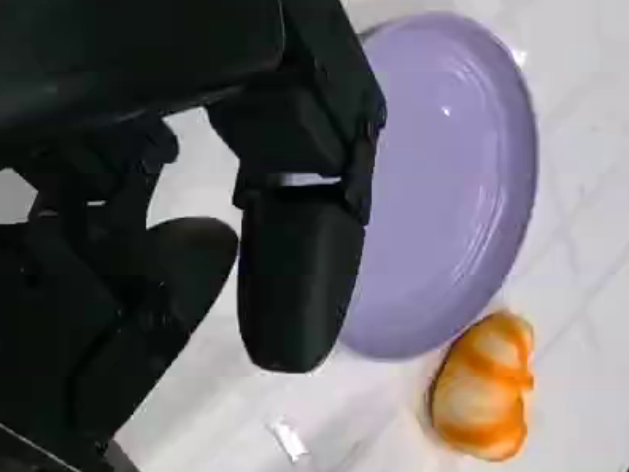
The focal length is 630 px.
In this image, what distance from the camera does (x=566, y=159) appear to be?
0.45 meters

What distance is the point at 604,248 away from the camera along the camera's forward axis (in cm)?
50.8

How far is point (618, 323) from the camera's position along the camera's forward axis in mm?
548

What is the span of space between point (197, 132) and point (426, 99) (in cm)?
14.1

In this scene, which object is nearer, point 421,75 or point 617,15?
point 421,75

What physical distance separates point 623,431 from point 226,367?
45.2 centimetres

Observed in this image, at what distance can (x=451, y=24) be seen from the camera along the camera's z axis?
0.34 meters

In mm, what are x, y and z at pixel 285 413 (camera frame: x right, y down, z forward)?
(-17, 99, 349)

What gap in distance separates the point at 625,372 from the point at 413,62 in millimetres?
392

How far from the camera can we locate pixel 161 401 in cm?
30.0

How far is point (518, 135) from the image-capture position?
1.281 ft

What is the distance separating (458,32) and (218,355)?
8.54 inches

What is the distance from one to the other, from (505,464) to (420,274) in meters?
0.20

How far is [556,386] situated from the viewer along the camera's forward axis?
51.0 cm

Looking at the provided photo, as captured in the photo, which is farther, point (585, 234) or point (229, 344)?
point (585, 234)

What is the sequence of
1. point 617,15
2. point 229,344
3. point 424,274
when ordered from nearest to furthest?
1. point 229,344
2. point 424,274
3. point 617,15

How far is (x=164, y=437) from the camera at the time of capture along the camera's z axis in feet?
1.00

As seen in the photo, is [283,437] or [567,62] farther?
[567,62]

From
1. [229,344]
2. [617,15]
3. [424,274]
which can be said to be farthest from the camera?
[617,15]

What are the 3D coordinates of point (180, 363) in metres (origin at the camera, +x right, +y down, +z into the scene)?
(-0.065, 0.062, 0.302)

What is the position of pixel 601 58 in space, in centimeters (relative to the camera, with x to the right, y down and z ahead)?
(20.7, -12.9, 45.4)

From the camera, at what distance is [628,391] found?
58.7cm

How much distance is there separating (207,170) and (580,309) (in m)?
0.35
